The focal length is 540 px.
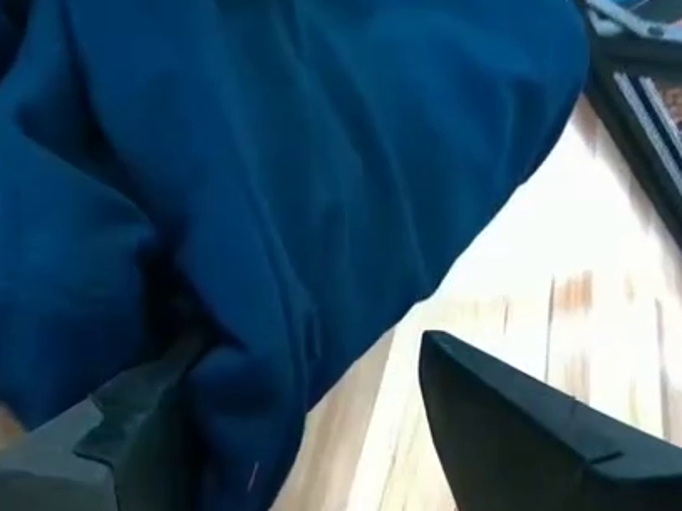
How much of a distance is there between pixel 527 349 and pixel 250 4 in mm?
172

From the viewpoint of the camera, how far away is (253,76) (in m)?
0.116

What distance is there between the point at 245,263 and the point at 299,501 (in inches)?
2.60

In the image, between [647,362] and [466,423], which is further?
[647,362]

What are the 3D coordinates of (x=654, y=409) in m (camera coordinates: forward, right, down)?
(0.323, 0.173, 0.086)

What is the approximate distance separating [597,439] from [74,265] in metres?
0.076

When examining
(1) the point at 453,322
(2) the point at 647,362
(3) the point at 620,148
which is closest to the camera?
(1) the point at 453,322

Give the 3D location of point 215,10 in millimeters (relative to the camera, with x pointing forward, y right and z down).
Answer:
(101, -24, -46)

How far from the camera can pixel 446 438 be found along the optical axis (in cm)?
9.5

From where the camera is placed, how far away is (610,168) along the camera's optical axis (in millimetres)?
382

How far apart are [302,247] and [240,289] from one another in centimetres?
2.9

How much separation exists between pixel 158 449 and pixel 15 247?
4.0cm

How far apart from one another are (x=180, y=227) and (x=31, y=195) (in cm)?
2.4

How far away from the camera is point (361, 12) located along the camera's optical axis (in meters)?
0.148

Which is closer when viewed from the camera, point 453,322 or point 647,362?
point 453,322

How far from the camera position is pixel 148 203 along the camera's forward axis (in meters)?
0.089

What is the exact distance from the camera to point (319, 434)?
13.5cm

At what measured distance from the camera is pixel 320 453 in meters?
0.134

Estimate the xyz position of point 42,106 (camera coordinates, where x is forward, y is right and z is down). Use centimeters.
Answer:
(8.5, -5.0, -2.5)

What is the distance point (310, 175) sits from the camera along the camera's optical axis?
0.120 metres

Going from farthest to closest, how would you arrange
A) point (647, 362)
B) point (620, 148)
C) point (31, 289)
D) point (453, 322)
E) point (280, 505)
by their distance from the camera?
point (620, 148) → point (647, 362) → point (453, 322) → point (280, 505) → point (31, 289)

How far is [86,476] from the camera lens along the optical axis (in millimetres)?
51

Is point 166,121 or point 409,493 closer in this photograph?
point 166,121
